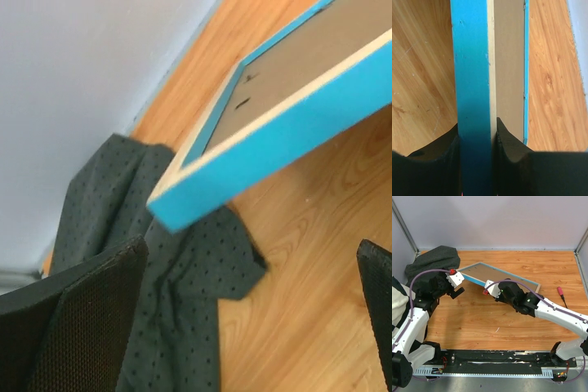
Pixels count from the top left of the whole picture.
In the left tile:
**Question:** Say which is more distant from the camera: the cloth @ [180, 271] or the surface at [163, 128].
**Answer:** the surface at [163, 128]

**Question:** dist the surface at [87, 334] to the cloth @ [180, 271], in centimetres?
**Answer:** approximately 30.2 centimetres

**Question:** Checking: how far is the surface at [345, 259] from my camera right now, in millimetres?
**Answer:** approximately 312 millimetres

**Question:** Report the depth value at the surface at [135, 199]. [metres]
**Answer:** approximately 0.484 metres

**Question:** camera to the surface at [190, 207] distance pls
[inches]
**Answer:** approximately 6.9 inches

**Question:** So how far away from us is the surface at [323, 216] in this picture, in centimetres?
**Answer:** approximately 33.7 centimetres

